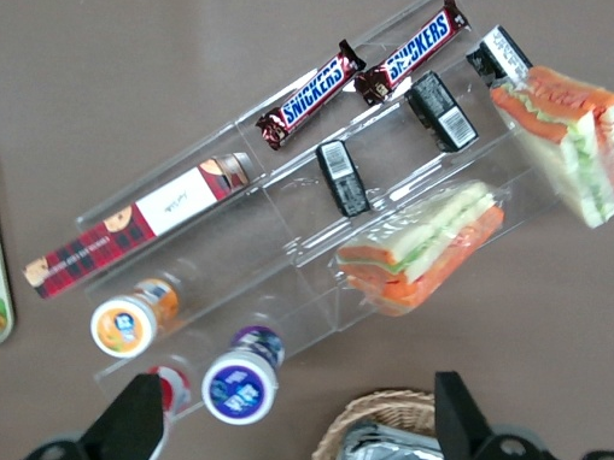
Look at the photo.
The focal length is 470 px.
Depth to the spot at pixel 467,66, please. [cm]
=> around 52.1 centimetres
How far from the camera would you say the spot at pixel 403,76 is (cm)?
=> around 49.5 centimetres
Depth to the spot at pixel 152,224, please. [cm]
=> around 47.5 centimetres
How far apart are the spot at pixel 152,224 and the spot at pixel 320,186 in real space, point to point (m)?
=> around 0.199 metres
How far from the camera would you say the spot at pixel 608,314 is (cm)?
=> around 55.9 centimetres
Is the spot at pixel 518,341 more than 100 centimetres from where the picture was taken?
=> no
